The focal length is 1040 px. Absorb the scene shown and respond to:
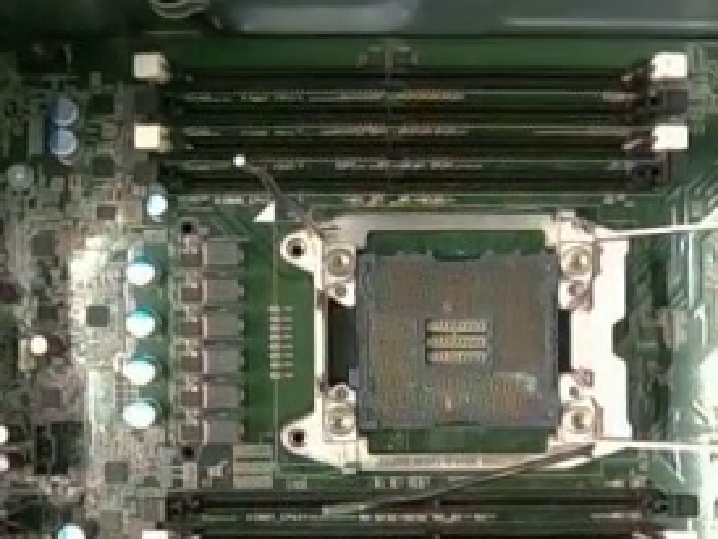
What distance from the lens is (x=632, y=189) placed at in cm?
31.1

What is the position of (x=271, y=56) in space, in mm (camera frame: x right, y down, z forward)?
(-26, -63, 318)

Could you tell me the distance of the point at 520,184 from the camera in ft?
1.018

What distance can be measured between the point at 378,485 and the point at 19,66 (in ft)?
0.540

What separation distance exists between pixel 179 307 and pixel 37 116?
0.072m

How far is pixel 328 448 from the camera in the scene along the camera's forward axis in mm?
304

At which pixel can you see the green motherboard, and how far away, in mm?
[53, 171], 313 mm

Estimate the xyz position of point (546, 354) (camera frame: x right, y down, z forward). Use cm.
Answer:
(5.5, 2.5, 30.6)

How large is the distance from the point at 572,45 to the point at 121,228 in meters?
0.145

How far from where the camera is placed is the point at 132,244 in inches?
12.24

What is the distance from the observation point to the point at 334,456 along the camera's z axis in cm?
30.4

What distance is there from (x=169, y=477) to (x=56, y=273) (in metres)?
0.070

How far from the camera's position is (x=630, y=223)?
12.35 inches

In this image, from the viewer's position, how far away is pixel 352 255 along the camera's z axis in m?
0.307

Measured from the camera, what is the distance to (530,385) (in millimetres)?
305
